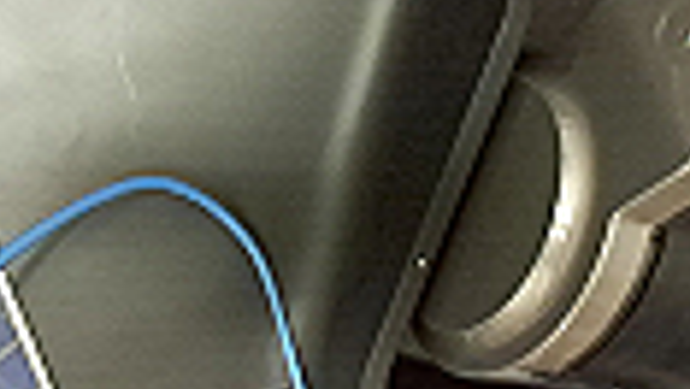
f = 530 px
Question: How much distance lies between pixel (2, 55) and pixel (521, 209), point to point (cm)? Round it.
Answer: Approximately 18cm.

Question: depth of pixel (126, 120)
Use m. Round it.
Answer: Approximately 0.19m.

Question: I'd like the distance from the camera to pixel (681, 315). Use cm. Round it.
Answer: Approximately 16cm.

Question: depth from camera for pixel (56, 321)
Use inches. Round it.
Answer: Approximately 7in.

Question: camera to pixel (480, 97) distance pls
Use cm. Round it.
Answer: Approximately 19cm.

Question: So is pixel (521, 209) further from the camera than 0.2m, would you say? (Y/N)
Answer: N.

